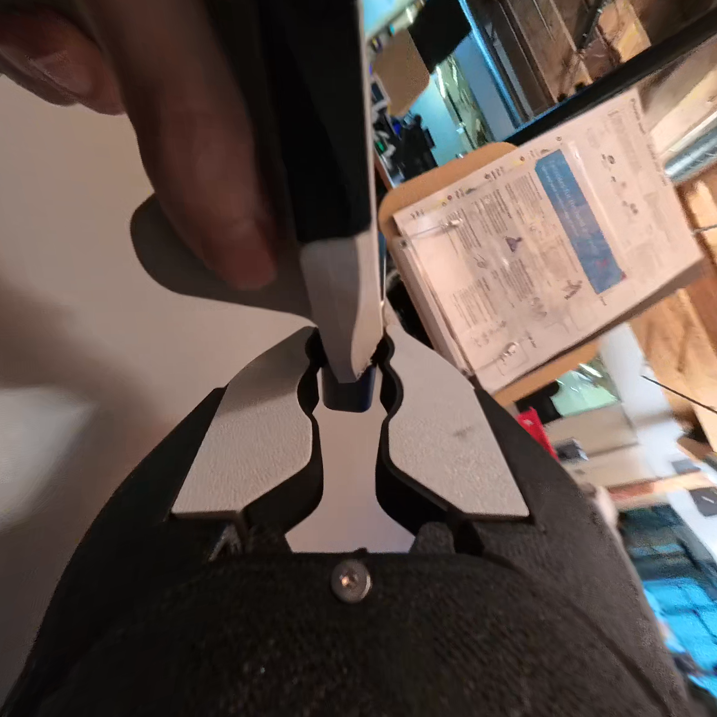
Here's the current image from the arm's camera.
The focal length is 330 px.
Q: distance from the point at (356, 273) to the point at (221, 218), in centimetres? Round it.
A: 3 cm
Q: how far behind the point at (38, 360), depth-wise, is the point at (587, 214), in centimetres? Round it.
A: 35 cm
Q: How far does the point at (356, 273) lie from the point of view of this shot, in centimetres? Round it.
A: 7 cm
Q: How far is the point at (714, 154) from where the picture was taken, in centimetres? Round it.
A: 246 cm
